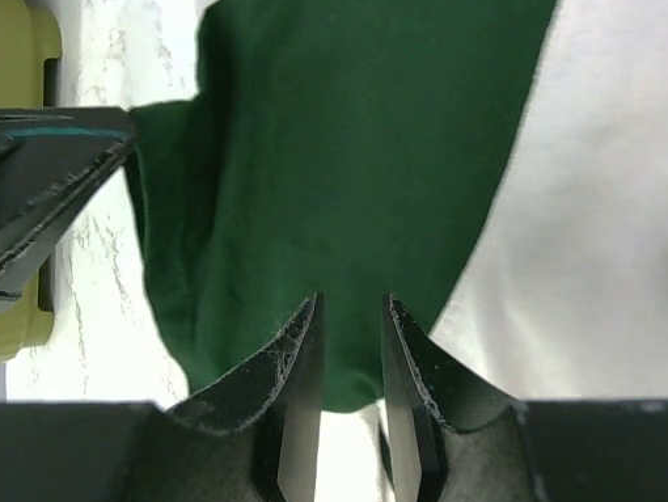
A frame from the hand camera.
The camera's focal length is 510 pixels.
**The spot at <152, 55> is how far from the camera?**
approx. 13.5 inches

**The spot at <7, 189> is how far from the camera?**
approx. 6.8 inches

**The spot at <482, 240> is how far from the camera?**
approx. 6.8 inches

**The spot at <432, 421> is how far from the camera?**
approx. 2.7 inches

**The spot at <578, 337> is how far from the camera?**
approx. 6.0 inches

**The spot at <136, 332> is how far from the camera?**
approx. 14.7 inches

